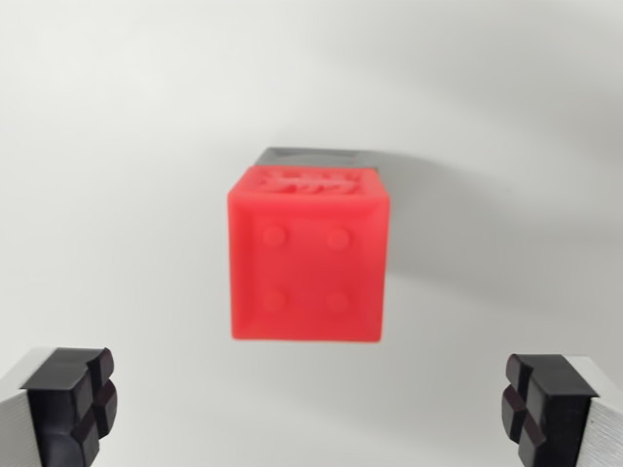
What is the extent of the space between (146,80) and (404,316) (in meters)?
0.19

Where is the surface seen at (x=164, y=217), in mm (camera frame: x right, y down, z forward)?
(-84, -10, 268)

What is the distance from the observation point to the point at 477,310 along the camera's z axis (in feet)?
0.93

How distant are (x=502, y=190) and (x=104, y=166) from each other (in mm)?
211

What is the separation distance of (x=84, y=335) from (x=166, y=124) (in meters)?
0.13

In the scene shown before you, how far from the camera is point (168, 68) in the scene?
0.811 ft

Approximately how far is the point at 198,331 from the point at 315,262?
0.14 metres

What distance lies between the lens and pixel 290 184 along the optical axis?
18.3 cm

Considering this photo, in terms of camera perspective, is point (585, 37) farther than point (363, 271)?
Yes

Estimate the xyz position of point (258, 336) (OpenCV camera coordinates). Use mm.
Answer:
(-22, 36, 176)

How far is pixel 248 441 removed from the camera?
1.008 ft

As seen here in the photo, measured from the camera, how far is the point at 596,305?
28.3 centimetres

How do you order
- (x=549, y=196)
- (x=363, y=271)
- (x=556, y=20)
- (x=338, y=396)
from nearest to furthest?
(x=363, y=271)
(x=556, y=20)
(x=549, y=196)
(x=338, y=396)

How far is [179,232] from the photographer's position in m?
0.27

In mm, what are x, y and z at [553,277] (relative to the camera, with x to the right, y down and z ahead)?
(131, 24, 278)

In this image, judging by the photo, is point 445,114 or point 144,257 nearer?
point 445,114

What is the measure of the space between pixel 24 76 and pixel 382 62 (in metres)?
0.18

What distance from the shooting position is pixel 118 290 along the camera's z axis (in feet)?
0.92

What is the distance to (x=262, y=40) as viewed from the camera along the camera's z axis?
0.799 feet

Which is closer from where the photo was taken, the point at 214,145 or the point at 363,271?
the point at 363,271

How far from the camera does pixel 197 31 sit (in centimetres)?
24.3

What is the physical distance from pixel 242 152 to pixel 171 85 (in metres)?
0.05

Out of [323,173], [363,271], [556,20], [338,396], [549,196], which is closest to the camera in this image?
[363,271]
